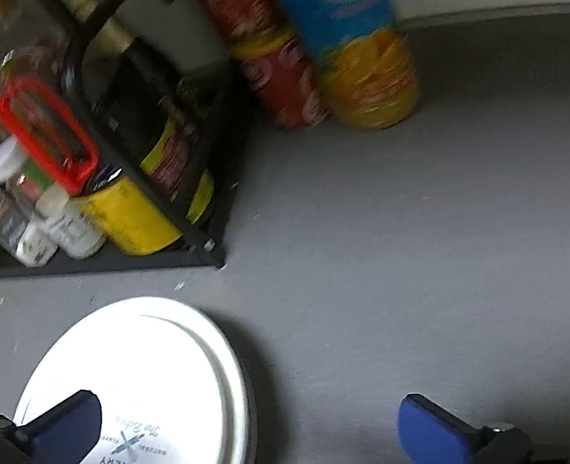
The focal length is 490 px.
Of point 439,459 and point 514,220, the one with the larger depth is point 514,220.
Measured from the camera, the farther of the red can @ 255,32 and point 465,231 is the red can @ 255,32.
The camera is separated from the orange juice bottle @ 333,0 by 29.5 cm.
